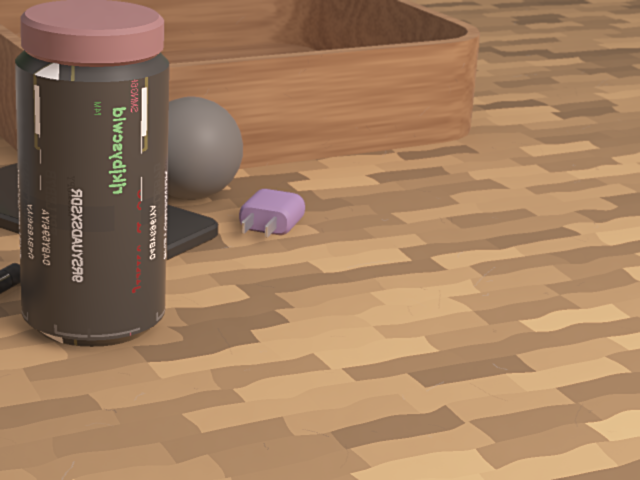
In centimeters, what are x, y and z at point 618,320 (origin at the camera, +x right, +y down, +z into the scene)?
(14.1, 3.8, 66.3)

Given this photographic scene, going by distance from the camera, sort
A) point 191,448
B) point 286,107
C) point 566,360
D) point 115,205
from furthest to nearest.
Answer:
point 286,107
point 566,360
point 115,205
point 191,448

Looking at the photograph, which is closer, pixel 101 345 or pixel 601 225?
pixel 101 345

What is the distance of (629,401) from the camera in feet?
1.93

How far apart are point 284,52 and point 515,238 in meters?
0.39

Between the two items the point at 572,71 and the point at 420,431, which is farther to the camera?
the point at 572,71

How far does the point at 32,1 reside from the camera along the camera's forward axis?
1.00 metres

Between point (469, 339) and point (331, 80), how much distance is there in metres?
0.26

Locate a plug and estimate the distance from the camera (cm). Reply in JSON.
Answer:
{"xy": [271, 212], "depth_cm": 73.5}

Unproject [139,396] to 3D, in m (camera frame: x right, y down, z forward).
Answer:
(-0.073, 0.063, 0.568)

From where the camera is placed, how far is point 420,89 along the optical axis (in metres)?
0.88

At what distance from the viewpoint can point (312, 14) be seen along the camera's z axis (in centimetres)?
109.5

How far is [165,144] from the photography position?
59.5 centimetres

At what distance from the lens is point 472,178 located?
0.84 meters

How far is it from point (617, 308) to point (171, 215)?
23.3 centimetres

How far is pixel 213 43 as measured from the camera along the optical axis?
1090mm

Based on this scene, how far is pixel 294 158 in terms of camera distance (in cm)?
85.2

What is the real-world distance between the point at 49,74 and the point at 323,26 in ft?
1.79
